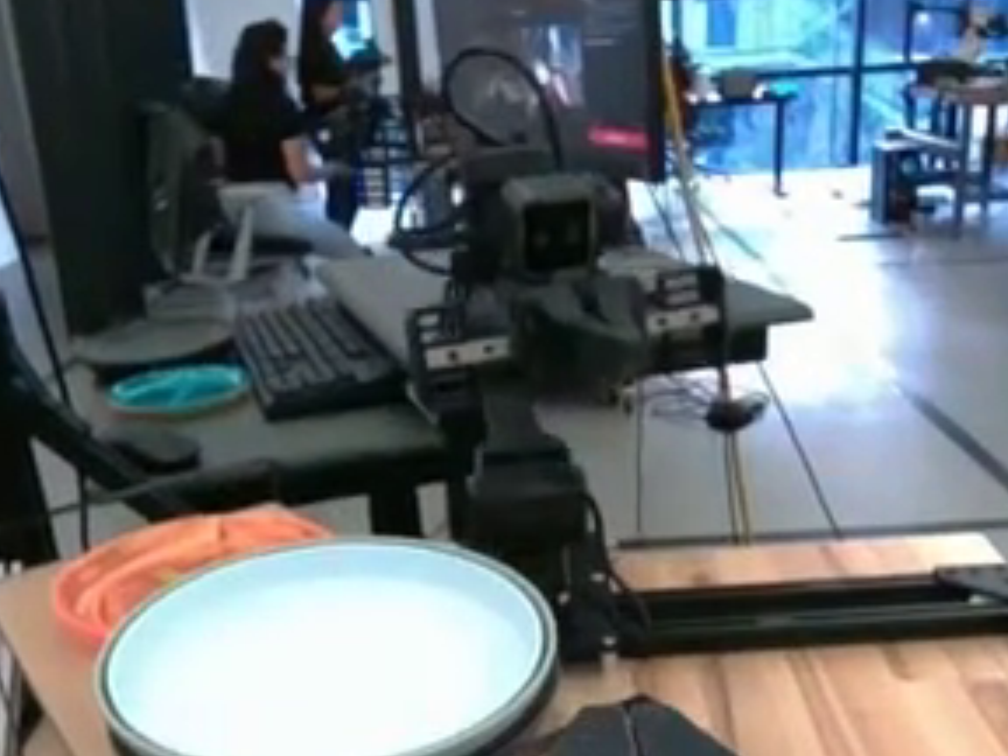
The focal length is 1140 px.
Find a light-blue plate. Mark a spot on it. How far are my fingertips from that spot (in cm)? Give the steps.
Where the fingertips would meet: pixel (641, 746), depth ≈ 10.9 cm
Light-blue plate: pixel (334, 666), depth ≈ 49.5 cm
Ahead = object depth - fingertip depth = 49.5 - 10.9 = 38.6 cm
Right of the fingertips ≈ -9.6 cm
Down from the fingertips ≈ 3.1 cm
Distance = √(ahead² + right² + down²) = √(38.6² + (-9.6)² + 3.1²) = 39.9 cm
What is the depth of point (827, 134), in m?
5.831
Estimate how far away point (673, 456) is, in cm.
374.5
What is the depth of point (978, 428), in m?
3.767
